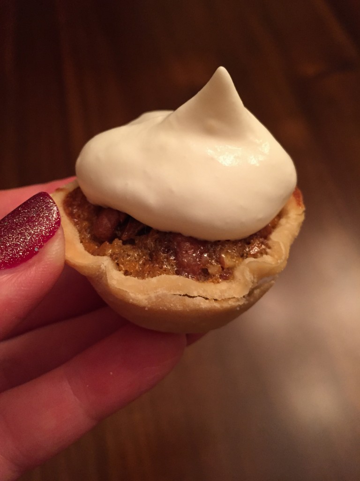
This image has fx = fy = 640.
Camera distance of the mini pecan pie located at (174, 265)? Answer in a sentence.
The mini pecan pie located at (174, 265) appears at a camera distance of 12.8 centimeters.

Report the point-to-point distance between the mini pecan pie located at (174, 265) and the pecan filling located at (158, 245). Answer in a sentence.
Between the mini pecan pie located at (174, 265) and the pecan filling located at (158, 245), the distance is 0.6 centimeters.

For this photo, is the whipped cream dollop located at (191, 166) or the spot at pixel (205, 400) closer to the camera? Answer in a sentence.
Of the whipped cream dollop located at (191, 166) and the spot at pixel (205, 400), the lower depth value goes to the whipped cream dollop located at (191, 166).

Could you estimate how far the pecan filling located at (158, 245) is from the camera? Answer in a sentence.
The depth of the pecan filling located at (158, 245) is 13.1 centimeters.

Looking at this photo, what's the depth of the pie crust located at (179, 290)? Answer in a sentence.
The scene depth at the pie crust located at (179, 290) is 12.1 centimeters.

